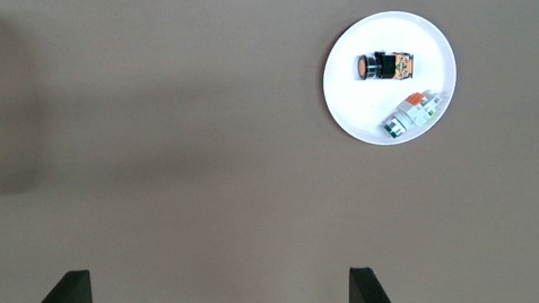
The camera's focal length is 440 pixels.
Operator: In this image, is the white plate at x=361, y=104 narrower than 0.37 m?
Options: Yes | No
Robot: Yes
